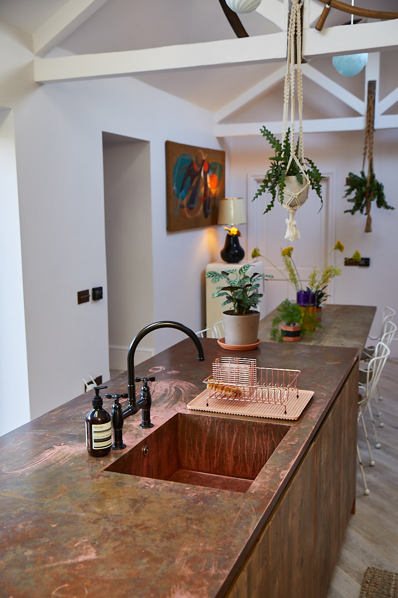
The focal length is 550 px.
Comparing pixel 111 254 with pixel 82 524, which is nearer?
pixel 82 524

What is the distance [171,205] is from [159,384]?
316 cm

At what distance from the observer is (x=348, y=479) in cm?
267

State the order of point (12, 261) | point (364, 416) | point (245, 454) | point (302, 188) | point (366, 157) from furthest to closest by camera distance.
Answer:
point (366, 157), point (364, 416), point (12, 261), point (302, 188), point (245, 454)

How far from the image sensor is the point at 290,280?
4328mm

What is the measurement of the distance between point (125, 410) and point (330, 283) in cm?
527

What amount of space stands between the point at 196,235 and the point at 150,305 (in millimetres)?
1242

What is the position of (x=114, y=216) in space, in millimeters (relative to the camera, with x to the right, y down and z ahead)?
(-776, -755, 5086)

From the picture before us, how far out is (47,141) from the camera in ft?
11.6

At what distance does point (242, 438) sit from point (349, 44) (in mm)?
2016

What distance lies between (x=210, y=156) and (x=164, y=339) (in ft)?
7.08

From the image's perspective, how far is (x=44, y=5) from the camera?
3.16 m

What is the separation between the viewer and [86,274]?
399 cm

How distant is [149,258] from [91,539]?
12.8 feet

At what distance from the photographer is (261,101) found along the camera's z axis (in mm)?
6609

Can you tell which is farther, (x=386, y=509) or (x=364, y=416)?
(x=364, y=416)

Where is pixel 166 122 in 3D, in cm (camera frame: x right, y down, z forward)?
(-30, -162, 512)

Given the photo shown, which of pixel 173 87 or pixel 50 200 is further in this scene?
pixel 173 87

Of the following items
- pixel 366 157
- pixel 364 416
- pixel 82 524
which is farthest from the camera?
pixel 366 157

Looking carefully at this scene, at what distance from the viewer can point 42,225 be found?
3.49m

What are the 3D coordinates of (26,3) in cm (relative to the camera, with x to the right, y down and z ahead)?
(-96, -164, 308)

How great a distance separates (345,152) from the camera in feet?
21.0

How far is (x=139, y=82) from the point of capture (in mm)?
4613
